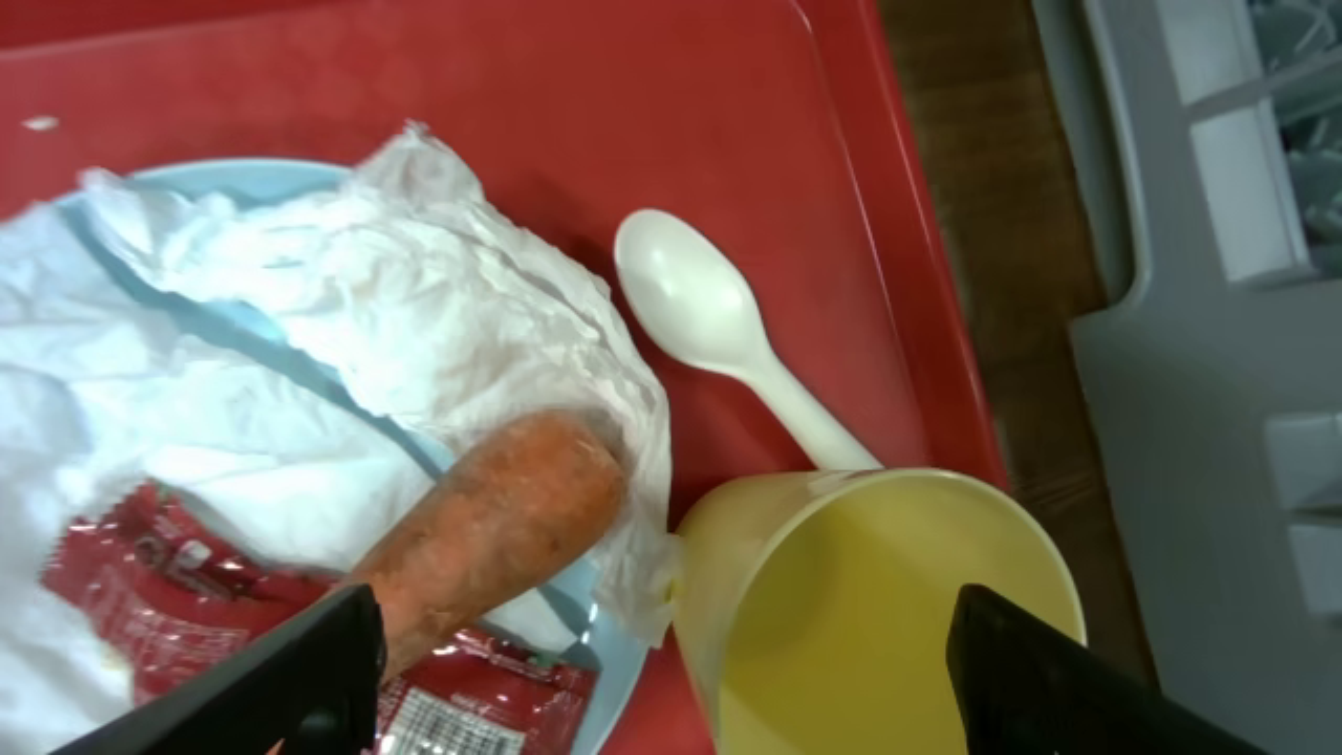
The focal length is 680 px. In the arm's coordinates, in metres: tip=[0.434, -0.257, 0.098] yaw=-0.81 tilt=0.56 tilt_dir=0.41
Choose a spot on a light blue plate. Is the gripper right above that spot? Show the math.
Light blue plate: at (263, 181)
Spot straight below the gripper: (605, 541)
Error right in the picture ≈ -0.082 m
Error up in the picture ≈ 0.084 m
Picture right, in the arm's axes = (cos(yaw), sin(yaw)) = (cos(-0.81), sin(-0.81)) = (0.689, -0.724)
Picture up, in the arm's axes = (-sin(yaw), cos(yaw)) = (0.724, 0.689)
Move = error right × picture right + error up × picture up = -0.082 × (0.689, -0.724) + 0.084 × (0.724, 0.689) = (0.004, 0.117) m
Target = tip + move = (0.434, -0.257) + (0.004, 0.117) = (0.438, -0.140) m
Length of the move = √(0.004² + 0.117²) = 0.117 m
Lined up (within 0.02 m)? 0.117 ≥ 0.02, so no
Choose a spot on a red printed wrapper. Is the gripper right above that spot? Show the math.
Red printed wrapper: at (179, 598)
Spot straight below the gripper: (605, 541)
Error right in the picture ≈ -0.097 m
Error up in the picture ≈ -0.014 m
Picture right, in the arm's axes = (cos(yaw), sin(yaw)) = (cos(-0.81), sin(-0.81)) = (0.689, -0.724)
Picture up, in the arm's axes = (-sin(yaw), cos(yaw)) = (0.724, 0.689)
Move = error right × picture right + error up × picture up = -0.097 × (0.689, -0.724) + (-0.014) × (0.724, 0.689) = (-0.077, 0.061) m
Target = tip + move = (0.434, -0.257) + (-0.077, 0.061) = (0.357, -0.196) m
Length of the move = √((-0.077)² + 0.061²) = 0.098 m
Lined up (within 0.02 m)? 0.098 ≥ 0.02, so no
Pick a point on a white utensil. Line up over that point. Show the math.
White utensil: at (686, 290)
Spot straight below the gripper: (605, 541)
Error right in the picture ≈ 0.024 m
Error up in the picture ≈ 0.066 m
Picture right, in the arm's axes = (cos(yaw), sin(yaw)) = (cos(-0.81), sin(-0.81)) = (0.689, -0.724)
Picture up, in the arm's axes = (-sin(yaw), cos(yaw)) = (0.724, 0.689)
Move = error right × picture right + error up × picture up = 0.024 × (0.689, -0.724) + 0.066 × (0.724, 0.689) = (0.064, 0.028) m
Target = tip + move = (0.434, -0.257) + (0.064, 0.028) = (0.498, -0.229) m
Length of the move = √(0.064² + 0.028²) = 0.070 m
Lined up before the move (within 0.02 m)? 0.070 ≥ 0.02, so no
